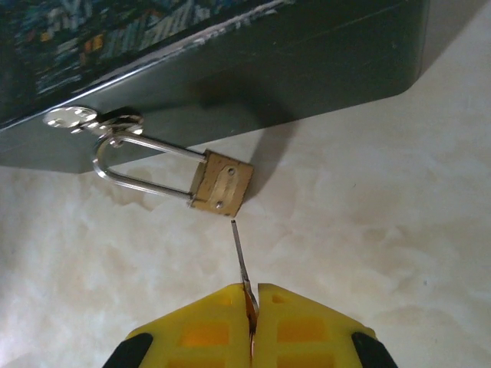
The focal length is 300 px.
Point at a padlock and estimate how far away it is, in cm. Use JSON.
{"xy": [222, 176], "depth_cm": 14.7}
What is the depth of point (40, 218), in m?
0.250
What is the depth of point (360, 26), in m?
0.076
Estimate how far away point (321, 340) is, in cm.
6.3
